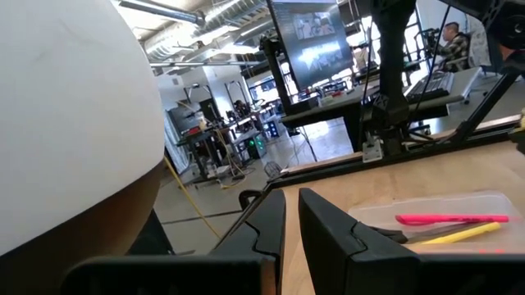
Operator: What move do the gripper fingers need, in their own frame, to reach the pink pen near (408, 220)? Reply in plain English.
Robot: About 22.3 cm to the right, 19.7 cm down and 26.9 cm forward.
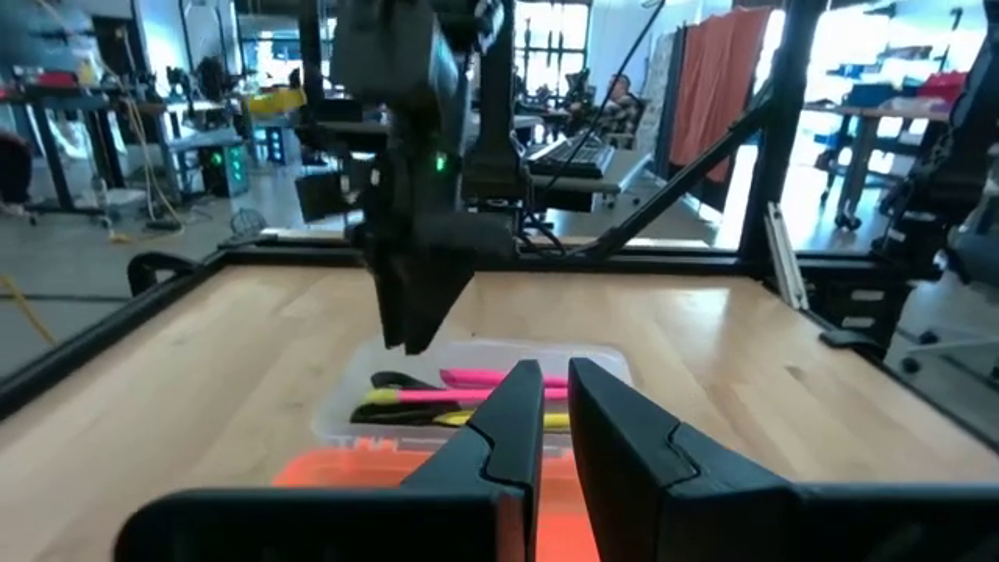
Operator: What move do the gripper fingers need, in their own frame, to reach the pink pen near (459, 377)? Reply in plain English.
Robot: About 4.7 cm to the left, 15.7 cm down and 27.0 cm forward.
